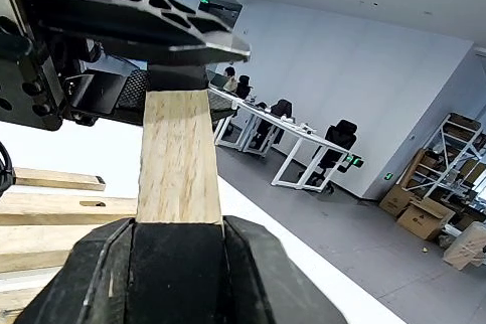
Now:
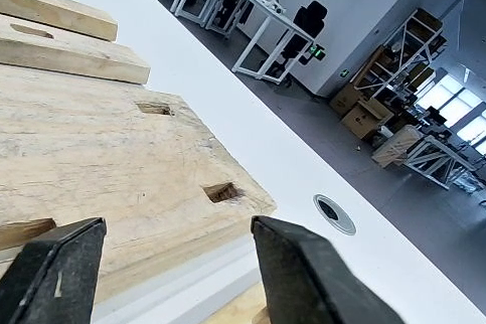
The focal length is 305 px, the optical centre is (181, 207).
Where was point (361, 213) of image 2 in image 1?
out of view
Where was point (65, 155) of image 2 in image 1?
out of view
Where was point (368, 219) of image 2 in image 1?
out of view
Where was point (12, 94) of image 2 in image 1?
hidden
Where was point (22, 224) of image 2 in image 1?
out of view
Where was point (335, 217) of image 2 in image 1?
out of view
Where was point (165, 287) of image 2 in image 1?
out of view
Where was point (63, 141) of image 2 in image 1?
out of view
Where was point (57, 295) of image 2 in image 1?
on the gripper
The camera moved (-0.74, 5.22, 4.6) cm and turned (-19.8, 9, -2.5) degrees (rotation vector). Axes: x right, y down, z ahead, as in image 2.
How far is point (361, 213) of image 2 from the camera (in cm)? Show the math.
Match in image 1: out of view, so can't triangulate
Depth by eye ≈ 39.5 cm
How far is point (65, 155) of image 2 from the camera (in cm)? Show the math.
Match in image 1: out of view, so can't triangulate
Depth by eye ≈ 15.1 cm
